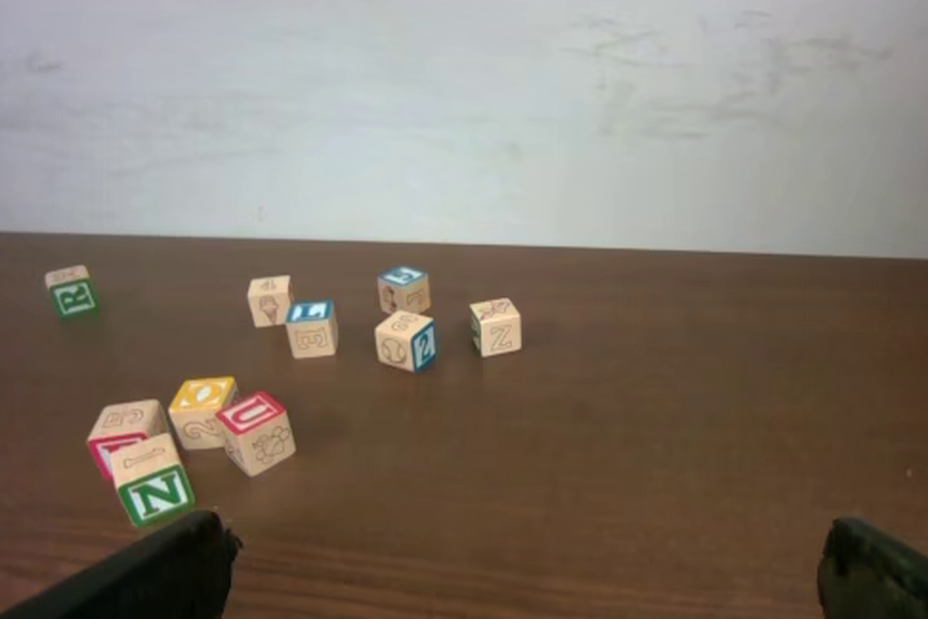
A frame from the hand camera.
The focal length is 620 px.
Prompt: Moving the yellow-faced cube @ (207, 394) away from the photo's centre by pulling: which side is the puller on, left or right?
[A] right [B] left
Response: B

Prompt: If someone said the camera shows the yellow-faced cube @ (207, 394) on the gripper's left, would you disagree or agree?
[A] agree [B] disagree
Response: A

